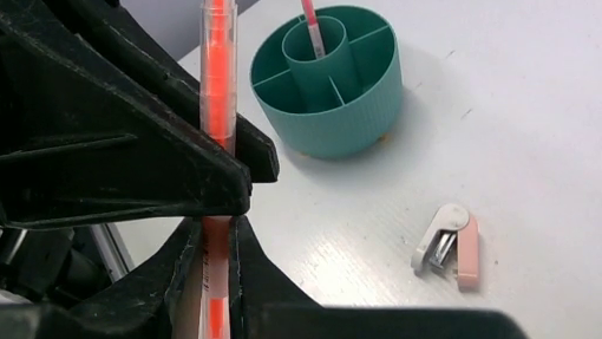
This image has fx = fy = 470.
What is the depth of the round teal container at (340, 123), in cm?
46.0
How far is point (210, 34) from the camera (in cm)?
12.1
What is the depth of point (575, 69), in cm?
45.4
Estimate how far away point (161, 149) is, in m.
0.127
